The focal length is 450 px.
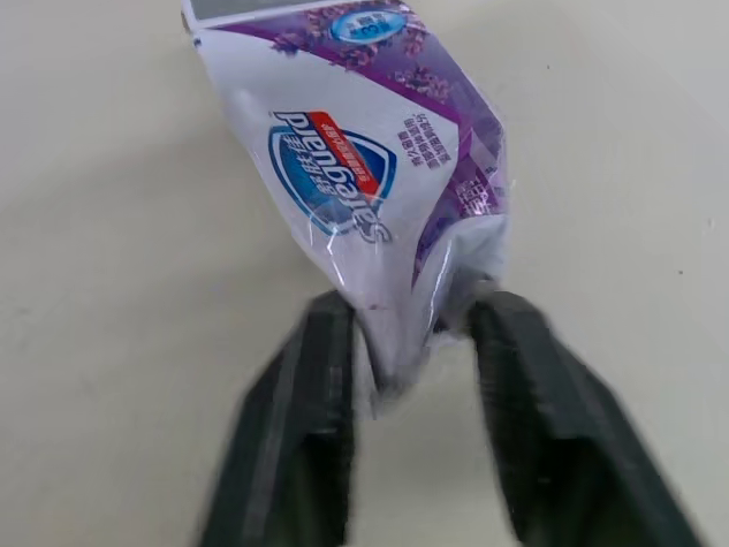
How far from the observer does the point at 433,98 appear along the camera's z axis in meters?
0.120

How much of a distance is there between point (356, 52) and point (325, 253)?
0.067m

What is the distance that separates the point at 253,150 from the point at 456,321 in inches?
2.52

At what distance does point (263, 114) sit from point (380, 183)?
37 millimetres

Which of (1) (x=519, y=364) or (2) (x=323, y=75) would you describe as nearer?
(1) (x=519, y=364)

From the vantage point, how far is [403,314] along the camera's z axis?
8.8cm

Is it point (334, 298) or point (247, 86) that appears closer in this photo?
point (334, 298)

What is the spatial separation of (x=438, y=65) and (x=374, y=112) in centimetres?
2.7

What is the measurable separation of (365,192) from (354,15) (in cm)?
6.6

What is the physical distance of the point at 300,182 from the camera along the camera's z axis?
0.106 m

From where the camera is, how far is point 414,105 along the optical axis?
0.390 ft

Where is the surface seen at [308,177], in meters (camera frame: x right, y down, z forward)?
(-0.013, -0.023, 0.107)

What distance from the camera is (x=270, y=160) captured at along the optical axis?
109 mm

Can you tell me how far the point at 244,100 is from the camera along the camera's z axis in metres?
0.117

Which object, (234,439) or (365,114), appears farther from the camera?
(365,114)

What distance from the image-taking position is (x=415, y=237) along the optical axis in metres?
0.097

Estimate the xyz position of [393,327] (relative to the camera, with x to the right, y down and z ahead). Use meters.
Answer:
(0.006, 0.010, 0.087)

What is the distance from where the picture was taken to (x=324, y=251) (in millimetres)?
95

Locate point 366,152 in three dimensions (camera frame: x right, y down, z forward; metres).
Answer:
(0.000, -0.030, 0.111)

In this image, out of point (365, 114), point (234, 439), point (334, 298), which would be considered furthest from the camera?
point (365, 114)

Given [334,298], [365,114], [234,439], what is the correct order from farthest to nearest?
[365,114]
[334,298]
[234,439]

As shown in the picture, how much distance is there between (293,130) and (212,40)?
3.7 centimetres

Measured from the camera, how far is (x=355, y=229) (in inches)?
3.88
